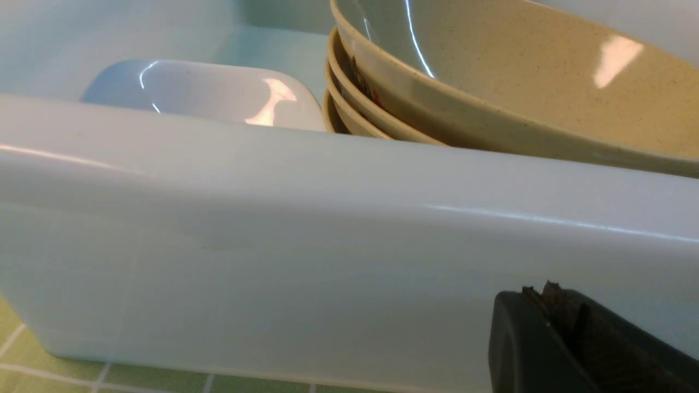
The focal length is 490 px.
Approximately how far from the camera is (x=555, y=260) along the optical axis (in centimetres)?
13.9

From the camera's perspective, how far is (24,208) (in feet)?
0.467

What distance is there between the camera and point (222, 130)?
0.143 metres

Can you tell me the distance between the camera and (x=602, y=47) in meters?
0.337

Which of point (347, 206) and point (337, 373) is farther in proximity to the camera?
point (337, 373)

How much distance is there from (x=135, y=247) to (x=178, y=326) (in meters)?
0.053

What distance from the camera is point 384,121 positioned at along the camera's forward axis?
21.5 cm

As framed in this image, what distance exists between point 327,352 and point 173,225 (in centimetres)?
9.3

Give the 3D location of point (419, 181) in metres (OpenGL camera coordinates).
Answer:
(0.019, 0.006, -0.136)

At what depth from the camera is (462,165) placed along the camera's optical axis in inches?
5.64

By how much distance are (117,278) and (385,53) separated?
13.5 cm

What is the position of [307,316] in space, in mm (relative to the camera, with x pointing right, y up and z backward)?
(-16, -41, -180)

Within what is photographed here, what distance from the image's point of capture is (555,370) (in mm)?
85

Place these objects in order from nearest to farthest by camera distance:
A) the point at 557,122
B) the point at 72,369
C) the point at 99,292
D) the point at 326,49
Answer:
the point at 99,292, the point at 72,369, the point at 557,122, the point at 326,49

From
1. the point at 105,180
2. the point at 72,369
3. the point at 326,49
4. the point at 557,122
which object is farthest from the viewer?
the point at 326,49

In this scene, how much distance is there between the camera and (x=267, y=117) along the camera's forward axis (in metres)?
0.298

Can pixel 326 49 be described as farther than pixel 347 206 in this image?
Yes

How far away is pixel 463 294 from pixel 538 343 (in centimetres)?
6.8

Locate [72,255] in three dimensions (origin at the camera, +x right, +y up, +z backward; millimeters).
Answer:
(-90, -17, -160)

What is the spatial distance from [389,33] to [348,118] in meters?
0.117

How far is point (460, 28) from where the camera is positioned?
34.8 cm

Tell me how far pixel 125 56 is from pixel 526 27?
0.904ft

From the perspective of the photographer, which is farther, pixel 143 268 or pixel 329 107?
pixel 329 107
